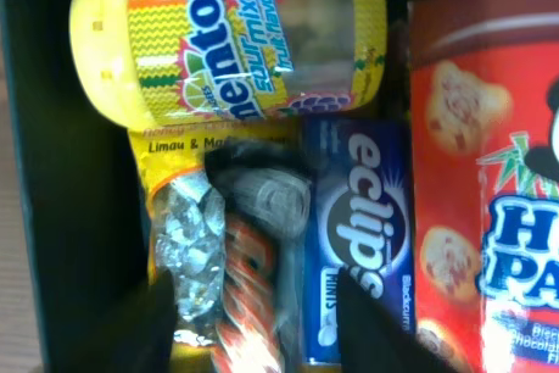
Comparing the gripper with the blue packet, is the gripper the one farther to the right? True or false? -> False
From what you can see on screen, is the blue packet up or down from the container located at (233, 33)? -> Down
If the robot picked up the container located at (233, 33), would it need to carry it left or right to reach the blue packet? -> Right
